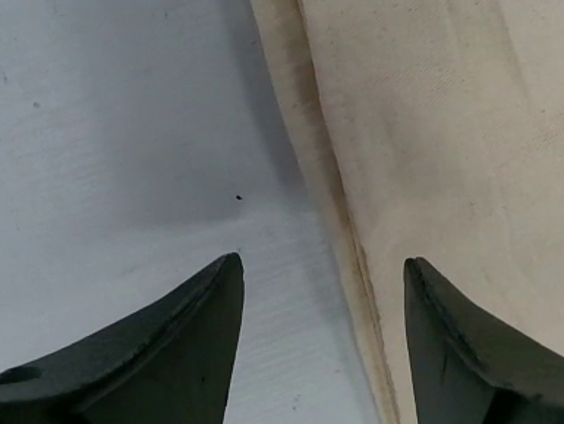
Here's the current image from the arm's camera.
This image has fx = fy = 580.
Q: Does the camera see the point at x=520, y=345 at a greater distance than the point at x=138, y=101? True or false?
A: false
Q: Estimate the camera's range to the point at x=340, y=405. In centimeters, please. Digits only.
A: 21.9
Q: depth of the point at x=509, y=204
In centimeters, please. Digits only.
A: 17.7
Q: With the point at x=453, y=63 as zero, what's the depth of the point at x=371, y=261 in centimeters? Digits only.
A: 3.3
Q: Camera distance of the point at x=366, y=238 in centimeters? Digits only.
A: 17.6
